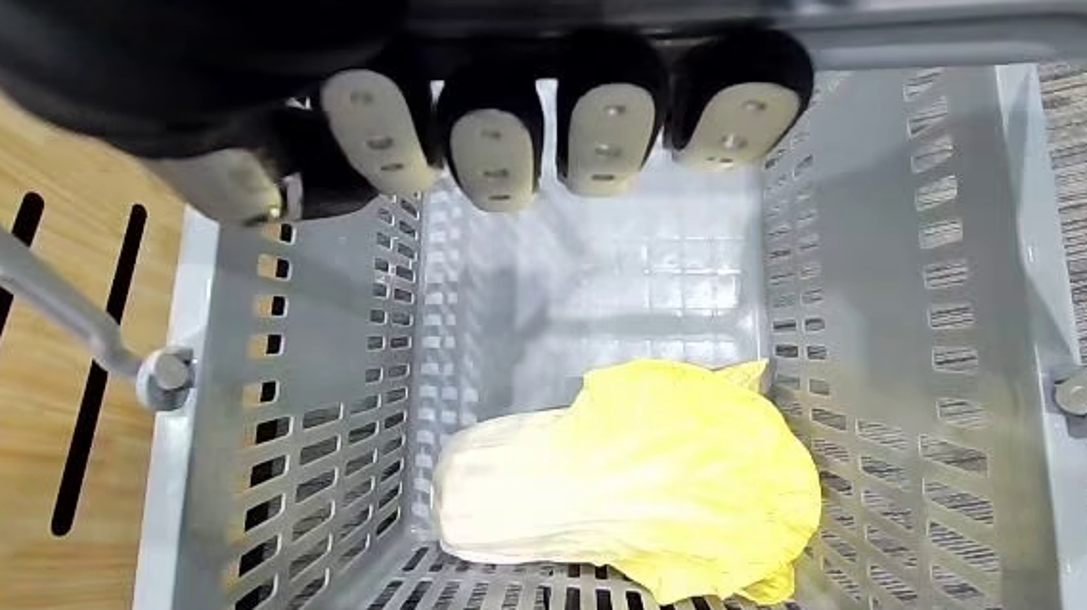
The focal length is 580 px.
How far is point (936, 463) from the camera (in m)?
0.184
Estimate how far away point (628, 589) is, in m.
0.265
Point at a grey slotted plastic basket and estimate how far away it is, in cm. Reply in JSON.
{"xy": [888, 261], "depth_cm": 21.1}
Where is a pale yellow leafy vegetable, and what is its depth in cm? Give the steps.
Location: (670, 479)
Edge pixels: (435, 478), (818, 484)
Apparent span = √((818 - 435)² + (484 - 478)²) = 383 px
Real span ≈ 18.6 cm
Distance from the camera = focal length × real span / apparent span = 580 × 18.6 / 383 = 28.2 cm
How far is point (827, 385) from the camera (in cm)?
26.4
